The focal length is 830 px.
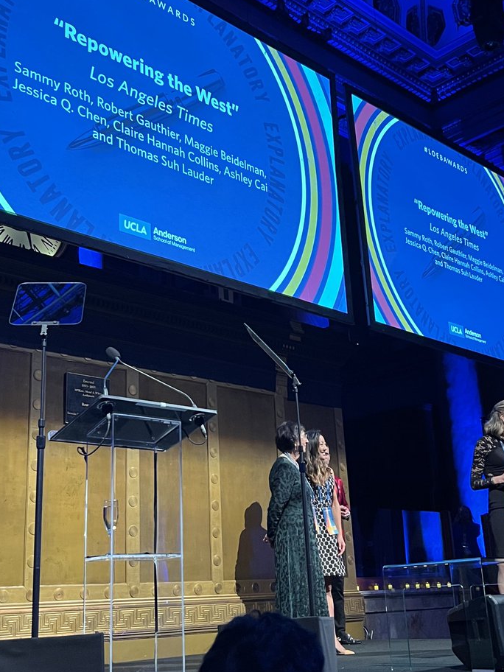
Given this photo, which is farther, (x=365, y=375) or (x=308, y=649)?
(x=365, y=375)

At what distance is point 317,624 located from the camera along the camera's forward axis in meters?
2.47

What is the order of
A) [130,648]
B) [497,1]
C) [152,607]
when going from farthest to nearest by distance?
1. [497,1]
2. [152,607]
3. [130,648]

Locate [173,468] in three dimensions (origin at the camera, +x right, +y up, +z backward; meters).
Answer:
(-0.31, -0.53, -3.33)

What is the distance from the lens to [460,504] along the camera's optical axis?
7863mm

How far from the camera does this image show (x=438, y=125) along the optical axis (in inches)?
319

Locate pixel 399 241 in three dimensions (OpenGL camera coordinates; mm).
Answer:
(1034, 666, -5844)

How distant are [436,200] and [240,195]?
2169mm

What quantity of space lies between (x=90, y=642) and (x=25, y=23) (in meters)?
2.99

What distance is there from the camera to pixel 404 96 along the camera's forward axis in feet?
25.9

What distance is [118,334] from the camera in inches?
219

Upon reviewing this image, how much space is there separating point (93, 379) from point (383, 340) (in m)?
3.50

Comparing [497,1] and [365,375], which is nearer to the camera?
[497,1]

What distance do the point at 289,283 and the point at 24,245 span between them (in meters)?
1.62

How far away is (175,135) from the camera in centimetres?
450

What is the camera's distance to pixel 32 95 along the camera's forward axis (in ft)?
12.8

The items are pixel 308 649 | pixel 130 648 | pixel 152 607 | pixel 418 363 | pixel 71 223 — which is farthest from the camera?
pixel 418 363

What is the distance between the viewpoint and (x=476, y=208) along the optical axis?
673 cm

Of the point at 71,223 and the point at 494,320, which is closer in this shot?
the point at 71,223

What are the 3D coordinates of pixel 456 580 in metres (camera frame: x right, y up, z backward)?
(0.84, -1.00, -3.42)

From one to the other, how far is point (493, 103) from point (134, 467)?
4.91 m

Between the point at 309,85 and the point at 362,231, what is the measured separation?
1041mm

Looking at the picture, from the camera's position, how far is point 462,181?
6679 mm
